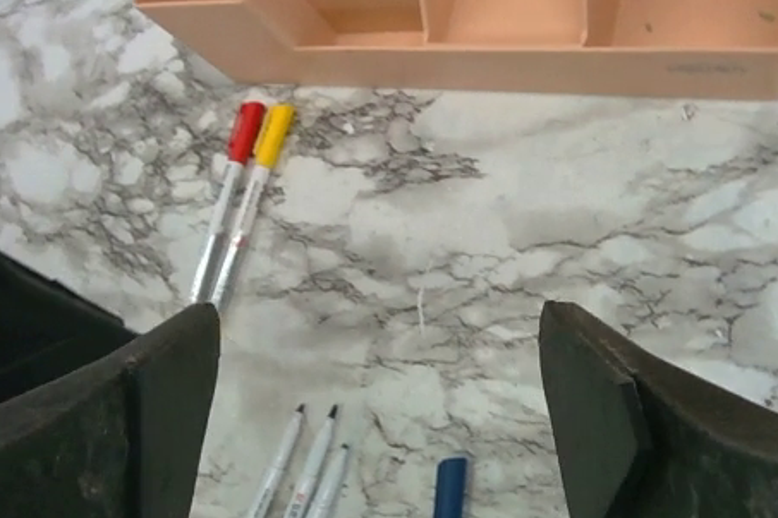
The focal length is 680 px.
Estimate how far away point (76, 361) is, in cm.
27.6
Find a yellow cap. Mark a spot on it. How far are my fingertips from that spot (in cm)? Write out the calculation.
Where the fingertips would meet: pixel (379, 316), depth ≈ 14.9 cm
Yellow cap: pixel (275, 127), depth ≈ 40.5 cm
Forward = object depth - fingertip depth = 40.5 - 14.9 = 25.6 cm
Right of the fingertips ≈ -7.4 cm
Down from the fingertips ≈ -8.1 cm
Straight-line distance = √(forward² + right² + down²) = √(25.6² + (-7.4)² + (-8.1)²) = 27.9 cm
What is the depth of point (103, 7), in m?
0.535
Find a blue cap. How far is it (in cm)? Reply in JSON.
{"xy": [450, 486], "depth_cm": 29.8}
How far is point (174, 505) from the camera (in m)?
0.123
